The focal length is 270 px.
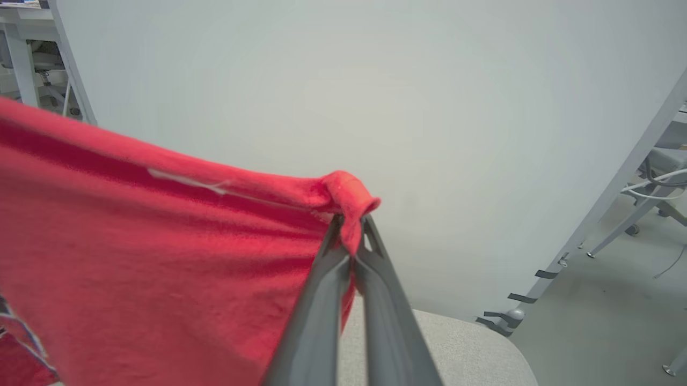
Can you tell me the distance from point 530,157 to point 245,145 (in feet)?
1.891

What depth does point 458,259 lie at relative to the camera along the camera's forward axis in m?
0.623

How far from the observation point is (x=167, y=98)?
23.00 inches

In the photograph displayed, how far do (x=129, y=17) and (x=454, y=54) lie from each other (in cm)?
62.8

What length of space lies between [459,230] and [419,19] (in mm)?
420

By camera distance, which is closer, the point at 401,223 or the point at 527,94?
the point at 527,94

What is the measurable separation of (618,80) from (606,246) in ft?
5.169

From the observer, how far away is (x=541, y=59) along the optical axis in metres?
0.392

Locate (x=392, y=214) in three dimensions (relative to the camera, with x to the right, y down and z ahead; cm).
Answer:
(11.3, 5.2, 59.8)

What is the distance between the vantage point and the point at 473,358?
42.4cm

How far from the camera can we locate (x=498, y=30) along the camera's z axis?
0.388m

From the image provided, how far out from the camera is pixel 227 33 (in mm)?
482

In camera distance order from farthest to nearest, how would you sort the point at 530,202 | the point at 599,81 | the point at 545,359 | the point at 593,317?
the point at 593,317, the point at 545,359, the point at 530,202, the point at 599,81

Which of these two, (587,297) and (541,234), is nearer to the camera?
(541,234)

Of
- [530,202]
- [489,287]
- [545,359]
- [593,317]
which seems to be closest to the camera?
[530,202]

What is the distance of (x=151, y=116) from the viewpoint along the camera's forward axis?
0.622 m

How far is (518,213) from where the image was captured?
0.527 meters

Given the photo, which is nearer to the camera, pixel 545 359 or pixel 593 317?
pixel 545 359

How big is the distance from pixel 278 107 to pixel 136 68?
0.344m

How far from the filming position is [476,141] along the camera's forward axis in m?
0.476

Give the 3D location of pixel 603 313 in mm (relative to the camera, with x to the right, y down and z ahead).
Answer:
(1082, 510, 1037)

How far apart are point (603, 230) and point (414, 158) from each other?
1.705 m

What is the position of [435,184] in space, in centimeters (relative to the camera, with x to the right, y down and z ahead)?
(18.9, -1.3, 53.8)
